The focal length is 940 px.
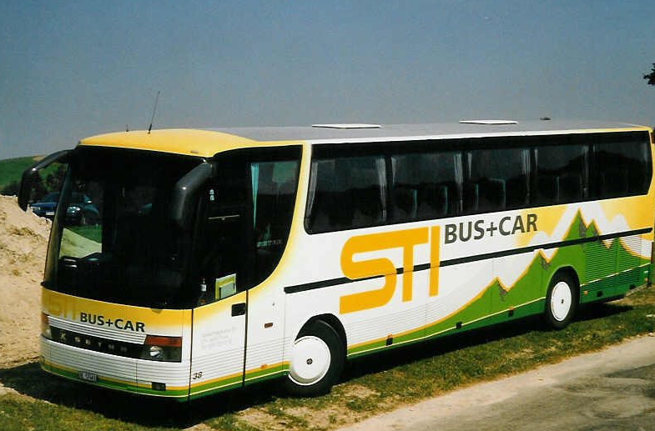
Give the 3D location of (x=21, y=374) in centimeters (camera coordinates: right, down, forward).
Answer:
(-407, 212, 1260)

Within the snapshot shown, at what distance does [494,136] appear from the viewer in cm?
1440

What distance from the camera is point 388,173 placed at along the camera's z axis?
12.6 m

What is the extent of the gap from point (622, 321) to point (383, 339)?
637 centimetres

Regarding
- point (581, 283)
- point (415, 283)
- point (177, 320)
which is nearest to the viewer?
point (177, 320)

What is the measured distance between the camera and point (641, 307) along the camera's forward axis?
18.7m

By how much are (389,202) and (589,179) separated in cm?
514

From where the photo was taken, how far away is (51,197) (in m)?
24.3

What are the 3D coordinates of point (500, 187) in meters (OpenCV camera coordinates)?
(2.64, -0.43, 14.39)

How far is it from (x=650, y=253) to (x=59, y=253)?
11422mm

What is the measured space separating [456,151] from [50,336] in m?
6.26

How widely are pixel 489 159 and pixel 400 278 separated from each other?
2701 millimetres

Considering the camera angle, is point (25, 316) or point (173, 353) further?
point (25, 316)

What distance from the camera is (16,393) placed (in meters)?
11.6

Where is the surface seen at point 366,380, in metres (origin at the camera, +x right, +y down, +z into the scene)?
(0.54, 2.25, 12.88)

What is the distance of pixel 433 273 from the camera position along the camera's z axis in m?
13.3

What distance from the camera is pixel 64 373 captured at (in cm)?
1086

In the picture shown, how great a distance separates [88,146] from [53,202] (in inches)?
535

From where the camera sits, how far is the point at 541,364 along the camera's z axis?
1417 centimetres

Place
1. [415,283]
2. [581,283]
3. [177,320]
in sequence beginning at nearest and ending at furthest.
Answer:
[177,320] < [415,283] < [581,283]

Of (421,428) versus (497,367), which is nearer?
(421,428)

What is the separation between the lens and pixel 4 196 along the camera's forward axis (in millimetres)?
19893

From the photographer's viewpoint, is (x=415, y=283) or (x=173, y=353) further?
(x=415, y=283)
